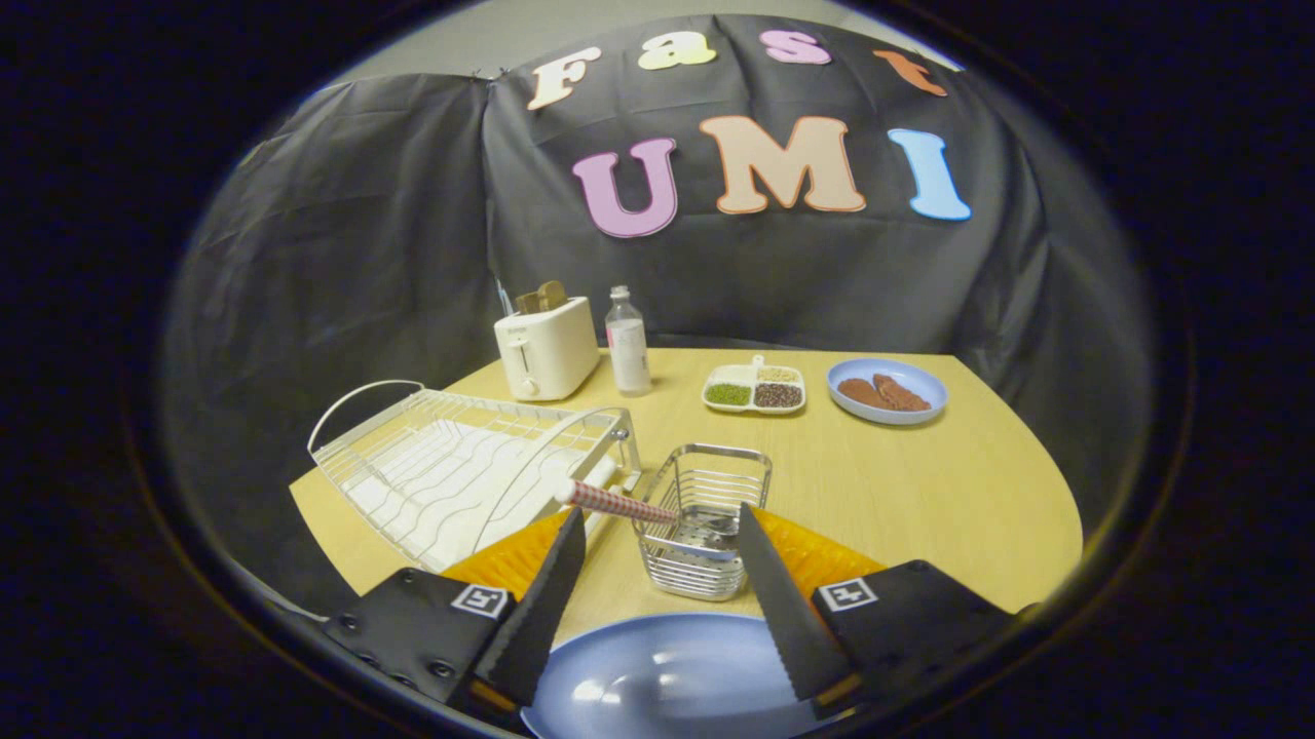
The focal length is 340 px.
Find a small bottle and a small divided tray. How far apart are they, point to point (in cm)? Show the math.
Small bottle: at (623, 321), depth ≈ 52.1 cm
Small divided tray: at (755, 381), depth ≈ 53.8 cm
Gap in the image plane ≈ 24.0 cm
Depth gap = 53.8 − 52.1 = 1.7 cm
Straight-line distance = √(gap in the image plane² + depth gap²) = √(24.0² + 1.7²) = 24.1 cm
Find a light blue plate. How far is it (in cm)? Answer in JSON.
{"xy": [915, 378], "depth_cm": 46.5}
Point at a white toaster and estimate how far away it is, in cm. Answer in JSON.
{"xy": [550, 352], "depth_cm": 54.1}
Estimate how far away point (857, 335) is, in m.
0.707
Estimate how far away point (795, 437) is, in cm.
40.6
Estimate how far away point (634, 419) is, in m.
0.508
